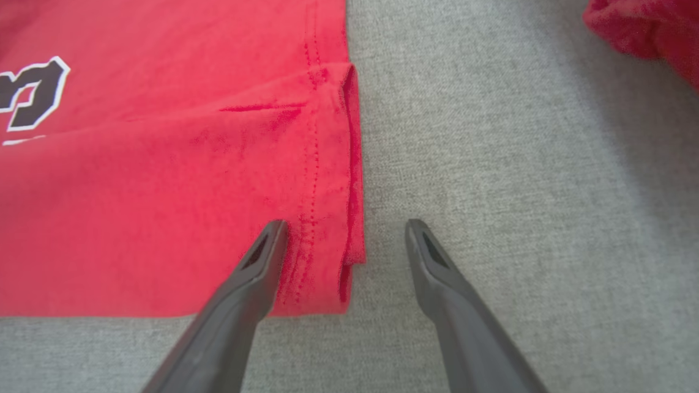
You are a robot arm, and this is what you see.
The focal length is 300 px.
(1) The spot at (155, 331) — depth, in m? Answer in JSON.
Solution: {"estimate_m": 0.106}
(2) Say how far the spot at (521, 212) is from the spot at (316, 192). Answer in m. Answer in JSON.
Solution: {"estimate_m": 0.067}
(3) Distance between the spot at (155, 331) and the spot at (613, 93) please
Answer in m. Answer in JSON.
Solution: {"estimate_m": 0.182}
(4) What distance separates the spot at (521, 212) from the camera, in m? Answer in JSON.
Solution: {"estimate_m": 0.096}
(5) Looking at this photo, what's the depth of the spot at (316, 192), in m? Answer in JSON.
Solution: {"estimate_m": 0.101}
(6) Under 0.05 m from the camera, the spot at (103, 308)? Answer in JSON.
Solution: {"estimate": false}
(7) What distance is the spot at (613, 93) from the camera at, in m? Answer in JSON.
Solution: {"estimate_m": 0.102}
